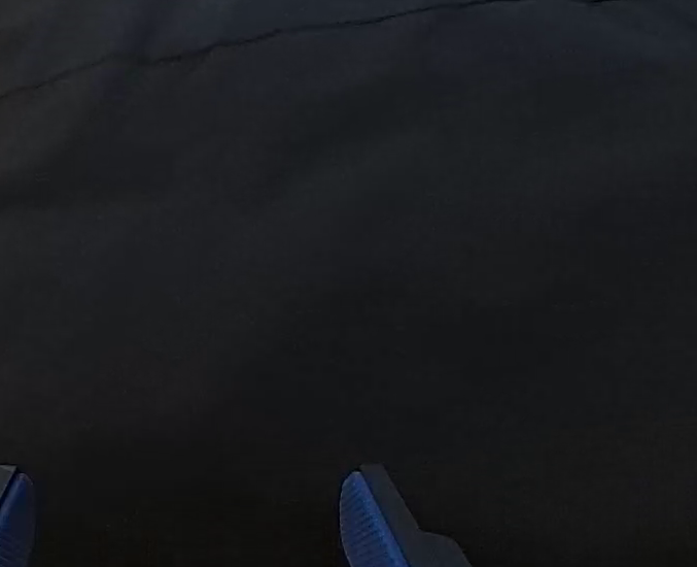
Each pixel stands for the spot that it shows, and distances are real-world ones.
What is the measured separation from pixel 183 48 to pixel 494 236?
0.159 meters

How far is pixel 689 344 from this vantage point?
0.162m

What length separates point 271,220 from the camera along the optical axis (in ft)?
0.644

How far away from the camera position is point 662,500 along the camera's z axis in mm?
141

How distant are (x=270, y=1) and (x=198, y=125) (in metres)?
0.091

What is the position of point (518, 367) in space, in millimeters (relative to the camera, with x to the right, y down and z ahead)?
(46, 21, 164)

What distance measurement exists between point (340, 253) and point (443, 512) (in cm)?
8.1

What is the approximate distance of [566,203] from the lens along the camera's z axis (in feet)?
0.635

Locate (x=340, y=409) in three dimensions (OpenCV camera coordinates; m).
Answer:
(-0.002, 0.032, 0.161)

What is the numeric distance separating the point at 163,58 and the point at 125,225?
0.099 meters

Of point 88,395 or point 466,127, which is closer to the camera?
point 88,395

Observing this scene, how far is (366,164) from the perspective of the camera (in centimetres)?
20.8

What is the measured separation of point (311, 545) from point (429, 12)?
213mm

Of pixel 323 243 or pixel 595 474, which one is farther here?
pixel 323 243

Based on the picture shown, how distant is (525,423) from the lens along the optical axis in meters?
0.155

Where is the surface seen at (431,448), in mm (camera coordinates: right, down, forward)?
(22, 40, 153)

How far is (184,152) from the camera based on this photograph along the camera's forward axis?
21.5cm

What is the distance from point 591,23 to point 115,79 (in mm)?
209

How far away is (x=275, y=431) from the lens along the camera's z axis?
0.159 meters

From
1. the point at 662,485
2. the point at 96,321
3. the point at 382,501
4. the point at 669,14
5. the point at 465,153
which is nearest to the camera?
the point at 382,501

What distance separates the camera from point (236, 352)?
0.564ft

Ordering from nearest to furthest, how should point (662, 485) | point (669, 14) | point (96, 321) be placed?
point (662, 485) < point (96, 321) < point (669, 14)
